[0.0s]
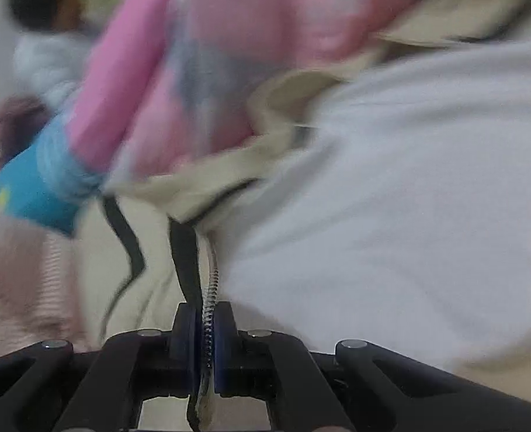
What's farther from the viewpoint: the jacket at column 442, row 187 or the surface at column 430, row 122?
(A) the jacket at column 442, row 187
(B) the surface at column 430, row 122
(B) the surface at column 430, row 122
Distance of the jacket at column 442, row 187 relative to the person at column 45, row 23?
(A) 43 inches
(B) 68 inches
(A) 43 inches
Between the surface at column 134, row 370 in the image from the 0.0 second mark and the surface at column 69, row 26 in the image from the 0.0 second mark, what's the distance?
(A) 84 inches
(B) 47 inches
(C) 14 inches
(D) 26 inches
(B) 47 inches
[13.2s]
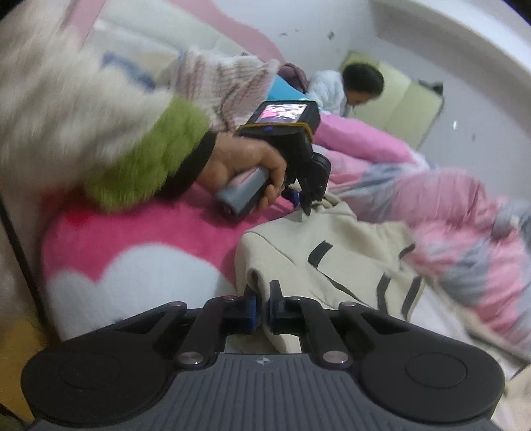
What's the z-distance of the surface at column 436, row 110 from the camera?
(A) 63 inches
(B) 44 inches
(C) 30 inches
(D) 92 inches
(A) 63 inches
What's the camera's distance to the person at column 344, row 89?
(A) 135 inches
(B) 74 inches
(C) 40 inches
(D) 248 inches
(C) 40 inches
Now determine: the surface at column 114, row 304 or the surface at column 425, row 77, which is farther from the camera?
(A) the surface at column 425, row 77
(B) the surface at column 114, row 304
(A) the surface at column 425, row 77
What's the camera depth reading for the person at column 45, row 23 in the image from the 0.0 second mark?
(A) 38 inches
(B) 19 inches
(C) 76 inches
(A) 38 inches
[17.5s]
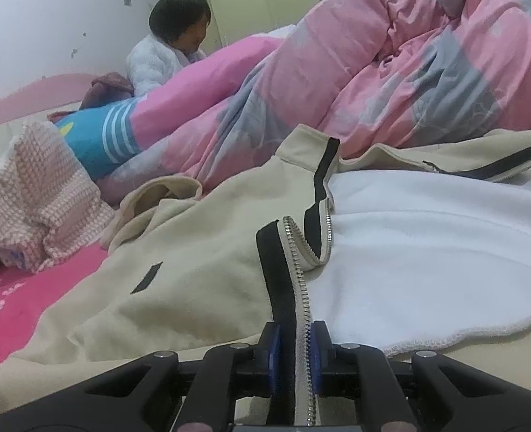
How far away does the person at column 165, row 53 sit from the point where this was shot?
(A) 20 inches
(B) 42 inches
(B) 42 inches
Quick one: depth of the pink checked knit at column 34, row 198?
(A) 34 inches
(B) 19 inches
(B) 19 inches
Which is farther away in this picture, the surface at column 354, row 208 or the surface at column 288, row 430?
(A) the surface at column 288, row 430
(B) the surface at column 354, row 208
(B) the surface at column 354, row 208
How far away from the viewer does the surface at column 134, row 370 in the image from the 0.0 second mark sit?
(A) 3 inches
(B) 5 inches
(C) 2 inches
(A) 3 inches
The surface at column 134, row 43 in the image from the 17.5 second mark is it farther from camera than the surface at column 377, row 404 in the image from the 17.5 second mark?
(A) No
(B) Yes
(B) Yes
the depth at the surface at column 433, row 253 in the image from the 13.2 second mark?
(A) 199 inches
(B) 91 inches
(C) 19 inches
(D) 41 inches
(C) 19 inches
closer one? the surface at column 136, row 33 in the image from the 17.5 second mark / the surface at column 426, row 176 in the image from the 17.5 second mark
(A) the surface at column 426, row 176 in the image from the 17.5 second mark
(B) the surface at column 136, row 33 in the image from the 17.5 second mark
(A) the surface at column 426, row 176 in the image from the 17.5 second mark
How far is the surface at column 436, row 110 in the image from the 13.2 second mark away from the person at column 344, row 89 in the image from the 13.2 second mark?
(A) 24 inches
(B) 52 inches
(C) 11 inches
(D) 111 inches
(B) 52 inches
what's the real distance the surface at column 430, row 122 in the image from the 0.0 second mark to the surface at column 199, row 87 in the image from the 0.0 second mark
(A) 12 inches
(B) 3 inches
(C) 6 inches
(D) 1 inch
(A) 12 inches
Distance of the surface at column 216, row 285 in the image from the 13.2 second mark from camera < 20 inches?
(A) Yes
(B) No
(A) Yes
